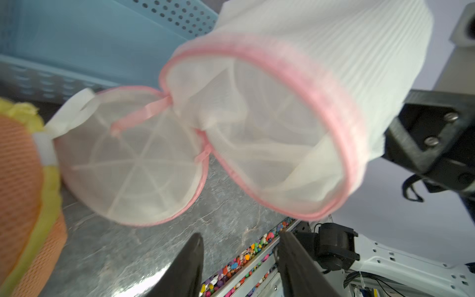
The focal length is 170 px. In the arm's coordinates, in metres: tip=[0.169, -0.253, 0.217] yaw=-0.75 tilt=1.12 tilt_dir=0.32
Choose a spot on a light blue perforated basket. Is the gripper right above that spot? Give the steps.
Light blue perforated basket: at (73, 44)
Spot straight below the gripper: (133, 234)
Offset right in the picture ≈ -0.130 m
Offset up in the picture ≈ 0.219 m
Picture right, in the arm's axes = (cos(yaw), sin(yaw)) = (cos(-0.75), sin(-0.75)) = (0.732, -0.682)
Picture up, in the arm's axes = (-sin(yaw), cos(yaw)) = (0.682, 0.732)
Move = offset right * picture right + offset up * picture up = -0.130 * (0.732, -0.682) + 0.219 * (0.682, 0.732) = (0.054, 0.249) m
Target = tip + move = (0.169, -0.253) + (0.054, 0.249) = (0.223, -0.004) m
Distance to move = sqrt(0.054^2 + 0.249^2) = 0.255 m
Lined up (within 0.02 m)? 0.255 >= 0.02, so no
